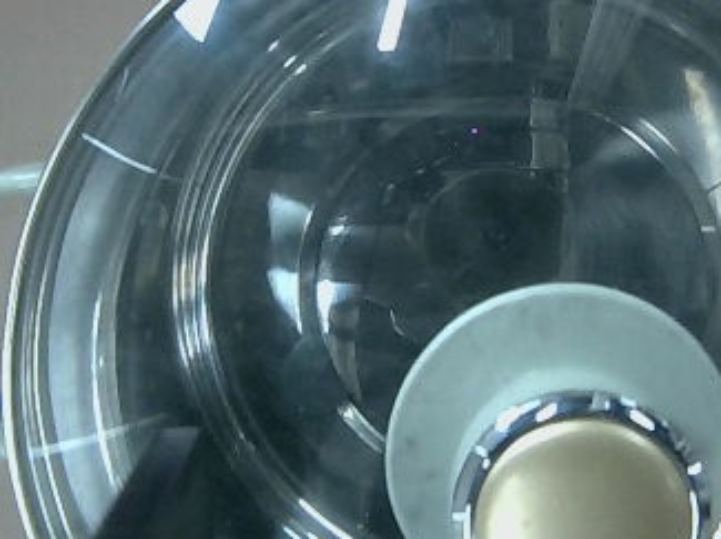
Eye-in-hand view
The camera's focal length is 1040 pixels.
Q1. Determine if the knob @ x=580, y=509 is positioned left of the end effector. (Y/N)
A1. N.

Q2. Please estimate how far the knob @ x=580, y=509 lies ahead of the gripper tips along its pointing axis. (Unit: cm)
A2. Roughly 1.5 cm.

